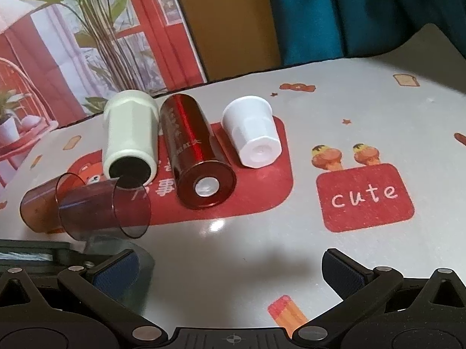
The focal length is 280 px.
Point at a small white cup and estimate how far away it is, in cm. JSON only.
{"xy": [248, 124], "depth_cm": 30.4}
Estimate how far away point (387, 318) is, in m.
0.056
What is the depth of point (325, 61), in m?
0.476
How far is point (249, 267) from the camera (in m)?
0.246
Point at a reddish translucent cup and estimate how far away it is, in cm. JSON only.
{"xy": [39, 207], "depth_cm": 31.2}
